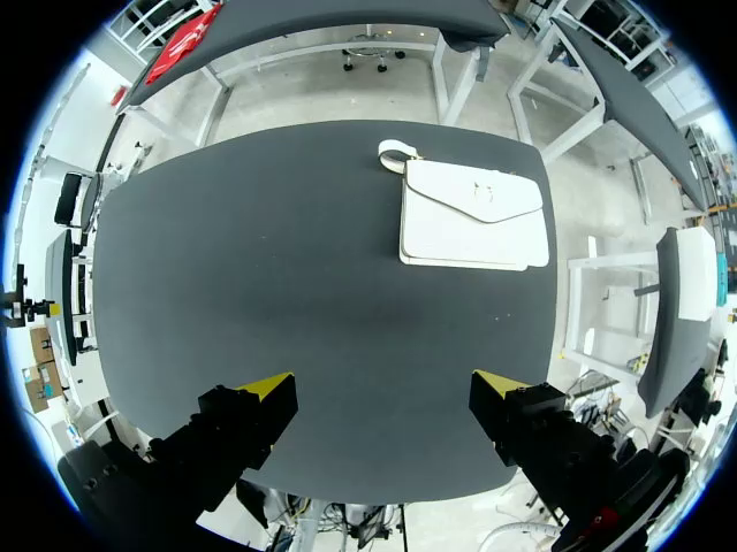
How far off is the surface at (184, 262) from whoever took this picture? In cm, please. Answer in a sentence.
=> Measured from the camera, the surface at (184, 262) is 32.8 cm away.
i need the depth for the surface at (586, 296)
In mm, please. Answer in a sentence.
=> The range from the camera to the surface at (586, 296) is 1010 mm.
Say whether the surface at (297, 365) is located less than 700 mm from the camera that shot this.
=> yes
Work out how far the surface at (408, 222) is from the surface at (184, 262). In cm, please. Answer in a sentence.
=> The estimated distance from the surface at (184, 262) to the surface at (408, 222) is 38.7 cm.
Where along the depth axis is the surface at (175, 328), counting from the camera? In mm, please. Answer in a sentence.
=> From the lens, the surface at (175, 328) is about 328 mm away.
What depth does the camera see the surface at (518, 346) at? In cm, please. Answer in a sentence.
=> From where the picture was taken, the surface at (518, 346) is about 32.9 cm away.
